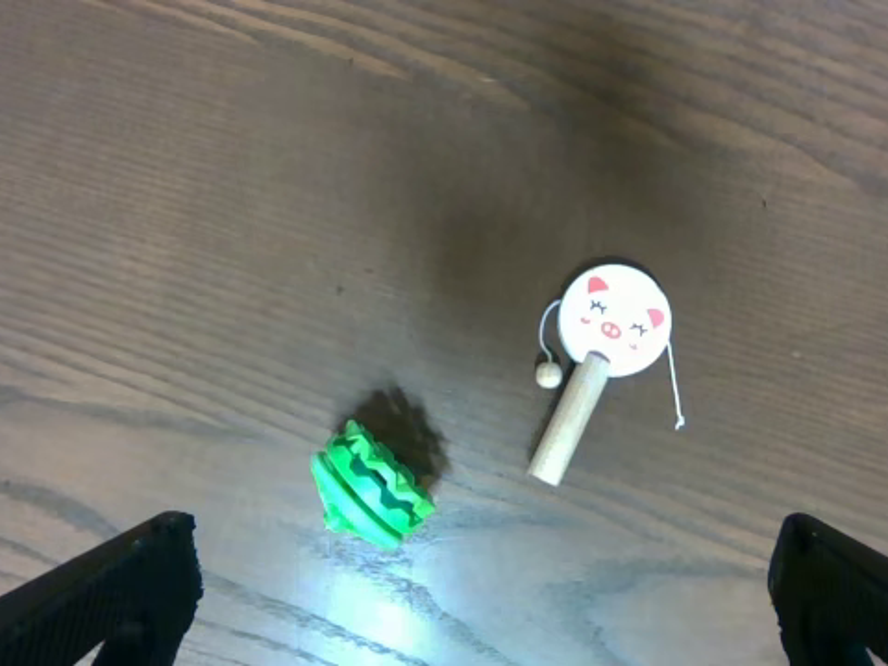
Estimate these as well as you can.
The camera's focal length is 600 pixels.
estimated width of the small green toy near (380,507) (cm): 4.6
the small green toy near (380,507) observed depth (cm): 22.6
